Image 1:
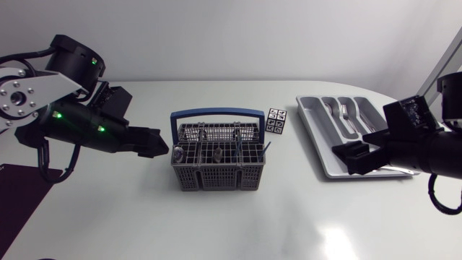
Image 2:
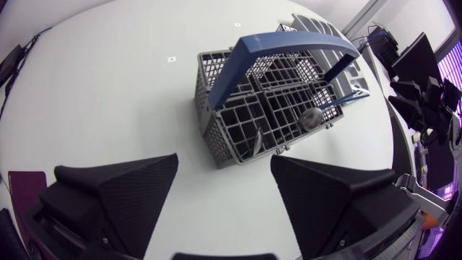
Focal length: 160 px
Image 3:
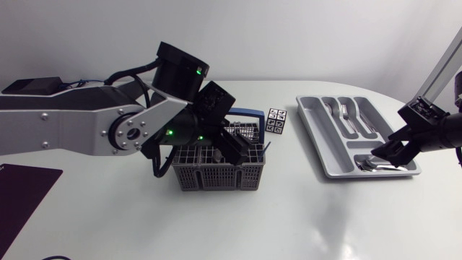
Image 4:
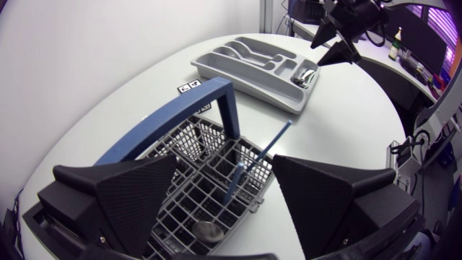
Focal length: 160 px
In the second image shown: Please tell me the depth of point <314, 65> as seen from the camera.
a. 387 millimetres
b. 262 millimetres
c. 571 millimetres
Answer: b
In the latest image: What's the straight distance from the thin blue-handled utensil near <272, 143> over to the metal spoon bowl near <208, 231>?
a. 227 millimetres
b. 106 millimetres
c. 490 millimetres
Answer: b
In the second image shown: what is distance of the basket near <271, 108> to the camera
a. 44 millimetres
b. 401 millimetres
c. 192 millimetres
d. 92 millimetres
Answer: c
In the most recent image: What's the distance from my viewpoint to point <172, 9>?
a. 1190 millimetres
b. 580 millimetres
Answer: b
